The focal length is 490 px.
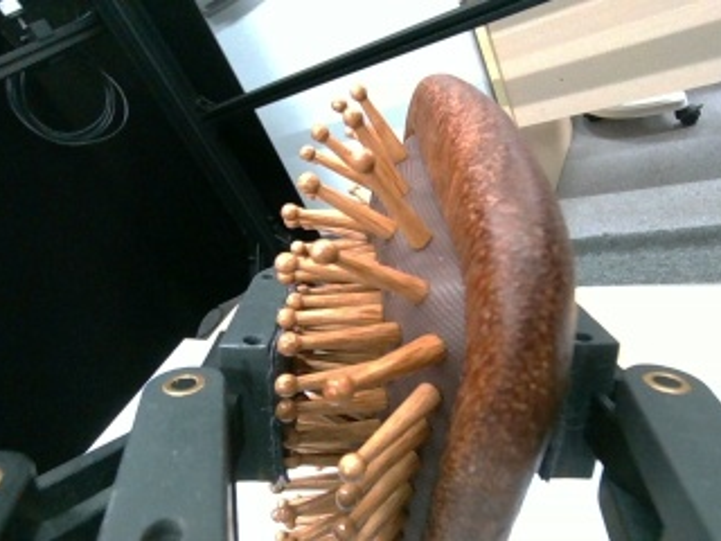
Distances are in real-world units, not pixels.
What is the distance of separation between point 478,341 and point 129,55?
1429 millimetres

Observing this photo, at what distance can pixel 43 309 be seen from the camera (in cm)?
118.9

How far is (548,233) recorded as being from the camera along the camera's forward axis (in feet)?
0.20

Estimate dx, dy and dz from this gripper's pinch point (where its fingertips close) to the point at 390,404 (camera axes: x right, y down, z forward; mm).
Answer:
(-2, 17, -28)

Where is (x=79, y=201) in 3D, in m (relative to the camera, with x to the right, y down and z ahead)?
(-0.727, -0.178, 1.253)

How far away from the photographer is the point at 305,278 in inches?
3.75

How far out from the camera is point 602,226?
1359mm

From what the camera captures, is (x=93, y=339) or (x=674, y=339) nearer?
(x=674, y=339)

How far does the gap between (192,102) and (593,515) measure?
1336mm

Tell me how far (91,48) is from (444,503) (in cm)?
149.2

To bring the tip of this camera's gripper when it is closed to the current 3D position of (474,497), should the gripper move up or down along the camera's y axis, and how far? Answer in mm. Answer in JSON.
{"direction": "down", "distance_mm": 23}

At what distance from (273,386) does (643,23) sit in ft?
4.14

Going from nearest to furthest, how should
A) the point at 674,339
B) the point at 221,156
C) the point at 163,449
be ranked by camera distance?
1. the point at 163,449
2. the point at 674,339
3. the point at 221,156

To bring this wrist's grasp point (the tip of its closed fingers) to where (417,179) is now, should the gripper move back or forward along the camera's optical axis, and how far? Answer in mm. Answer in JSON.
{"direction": "back", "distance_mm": 25}

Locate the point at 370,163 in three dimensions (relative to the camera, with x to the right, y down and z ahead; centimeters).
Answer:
(0.2, -1.8, 8.4)

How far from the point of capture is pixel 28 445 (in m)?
1.16

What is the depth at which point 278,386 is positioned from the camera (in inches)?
3.14

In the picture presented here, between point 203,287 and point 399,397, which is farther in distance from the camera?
point 203,287

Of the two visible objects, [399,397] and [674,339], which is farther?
[674,339]

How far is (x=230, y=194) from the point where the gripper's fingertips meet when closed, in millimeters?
1371

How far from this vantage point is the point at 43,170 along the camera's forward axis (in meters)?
1.19

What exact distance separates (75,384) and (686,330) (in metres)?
1.36

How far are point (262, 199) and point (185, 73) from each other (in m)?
0.40

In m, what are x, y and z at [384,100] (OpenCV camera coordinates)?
(0.067, -0.484, 1.390)

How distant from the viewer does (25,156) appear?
1.16 metres

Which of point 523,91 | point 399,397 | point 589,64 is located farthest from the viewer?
point 523,91

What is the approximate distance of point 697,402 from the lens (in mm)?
70
